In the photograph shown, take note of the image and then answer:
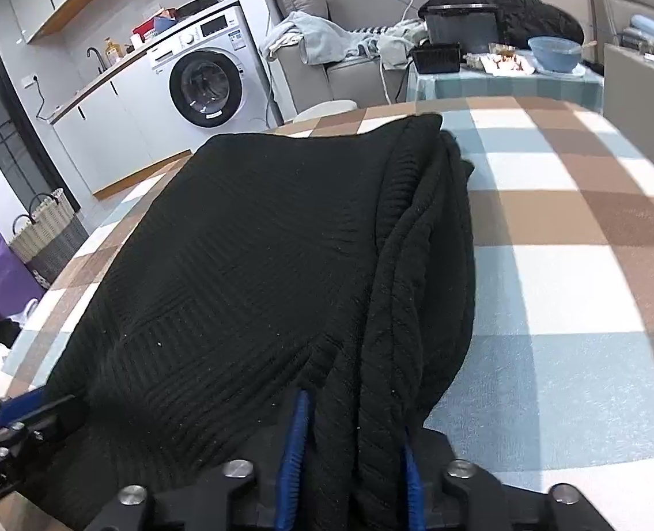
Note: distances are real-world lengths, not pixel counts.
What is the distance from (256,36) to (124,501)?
7.777ft

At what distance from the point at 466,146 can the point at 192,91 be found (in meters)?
2.39

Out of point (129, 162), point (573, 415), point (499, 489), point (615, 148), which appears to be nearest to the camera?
point (499, 489)

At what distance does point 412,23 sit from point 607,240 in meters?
1.81

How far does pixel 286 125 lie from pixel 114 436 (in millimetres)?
472

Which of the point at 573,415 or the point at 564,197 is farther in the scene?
the point at 564,197

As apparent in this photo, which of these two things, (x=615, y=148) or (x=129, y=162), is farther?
(x=129, y=162)

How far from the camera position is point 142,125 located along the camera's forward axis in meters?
2.38

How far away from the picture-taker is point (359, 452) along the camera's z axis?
0.09 m

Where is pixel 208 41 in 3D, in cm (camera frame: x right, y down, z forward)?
(-75.5, -145.0, 183.5)

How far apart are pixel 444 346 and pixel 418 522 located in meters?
0.08

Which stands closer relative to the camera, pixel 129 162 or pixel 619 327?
pixel 619 327

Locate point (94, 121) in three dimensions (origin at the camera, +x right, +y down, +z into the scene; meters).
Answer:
(-2.015, -1.329, 2.418)

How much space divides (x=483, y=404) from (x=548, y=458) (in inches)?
1.46

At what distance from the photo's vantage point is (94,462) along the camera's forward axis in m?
0.13

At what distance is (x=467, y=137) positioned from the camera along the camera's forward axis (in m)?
0.32

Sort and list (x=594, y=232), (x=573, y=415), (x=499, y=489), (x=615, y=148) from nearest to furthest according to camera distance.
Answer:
1. (x=499, y=489)
2. (x=573, y=415)
3. (x=594, y=232)
4. (x=615, y=148)

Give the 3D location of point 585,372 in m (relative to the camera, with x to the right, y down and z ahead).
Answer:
(0.115, 0.044, 0.120)

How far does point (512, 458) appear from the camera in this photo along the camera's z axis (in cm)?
10.6

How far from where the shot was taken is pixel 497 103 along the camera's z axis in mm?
391

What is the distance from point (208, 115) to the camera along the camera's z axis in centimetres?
215.6

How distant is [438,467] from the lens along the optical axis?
0.238ft

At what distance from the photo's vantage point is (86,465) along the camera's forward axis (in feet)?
0.43
